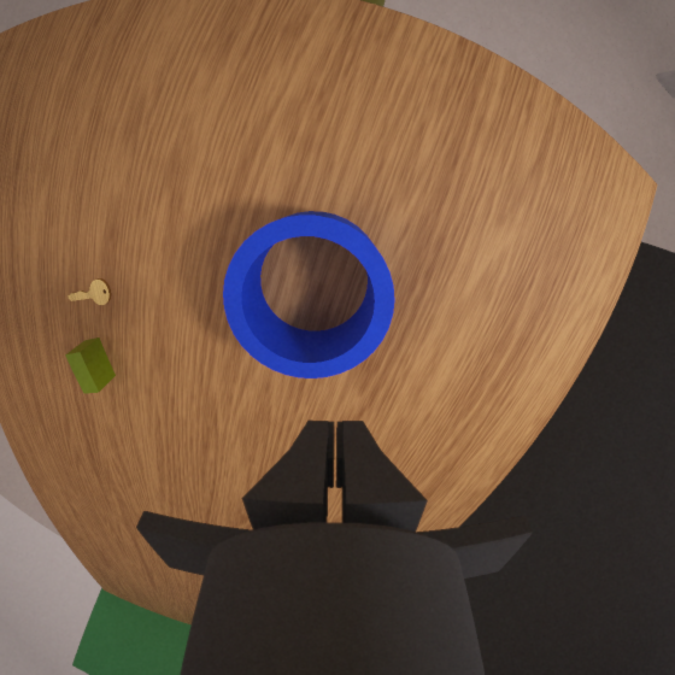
Roughly how far is point (593, 244) from the block near (91, 365) in the actual scene?
(A) 0.915 m (B) 0.641 m (C) 0.449 m
Answer:
C
Please estimate how far the key near (95, 292) lies from point (606, 162).
(A) 0.448 m (B) 0.312 m
Answer:
A
Could you estimate how far the block near (91, 365) is from the camera?
(A) 0.126 m (B) 0.226 m
Answer:
B
Does the key near (95, 292) appear closer to the camera than point (426, 50) in this picture?
(A) No (B) Yes
Answer:
A
the depth at point (509, 253)?
(A) 0.209 m (B) 0.113 m
Answer:
A
Quick one: how much further out is point (647, 339) than point (606, 162)?
(A) 0.167 m (B) 0.110 m (C) 0.252 m (D) 0.382 m
Answer:
A
